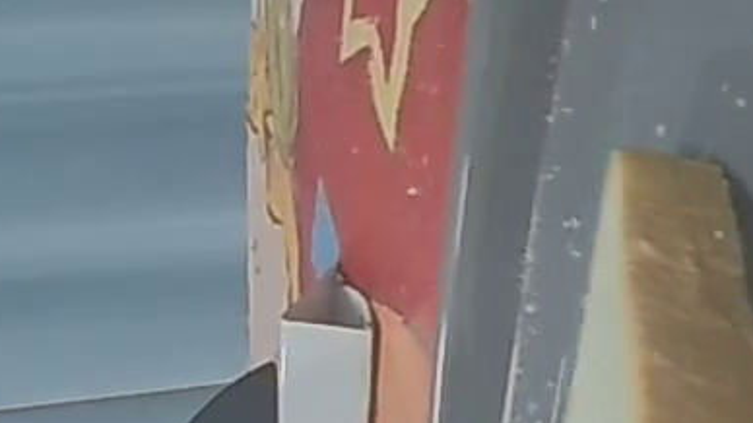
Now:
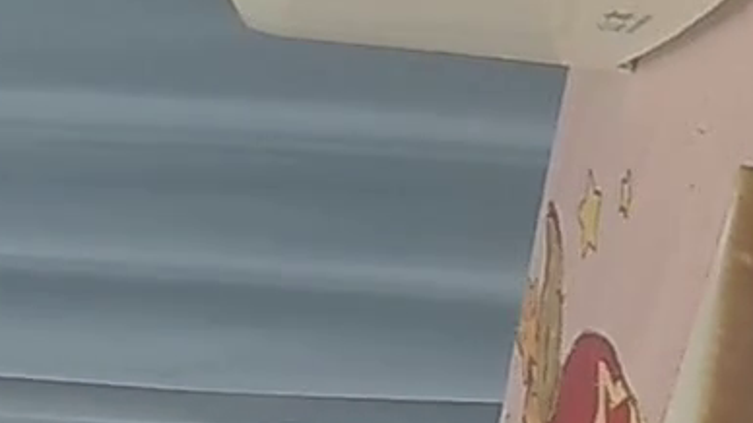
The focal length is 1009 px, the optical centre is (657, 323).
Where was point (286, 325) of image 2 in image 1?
[11, 321]
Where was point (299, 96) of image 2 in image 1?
out of view
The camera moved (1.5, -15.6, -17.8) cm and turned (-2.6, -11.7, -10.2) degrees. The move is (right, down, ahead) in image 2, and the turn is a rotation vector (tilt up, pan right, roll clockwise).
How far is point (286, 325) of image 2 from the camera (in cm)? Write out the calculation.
Match in image 1: (11, 321)
Lens distortion: too large to triangulate
Depth: about 126.6 cm
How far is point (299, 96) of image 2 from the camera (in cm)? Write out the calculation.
Match in image 1: out of view, so can't triangulate
Depth: about 103.9 cm
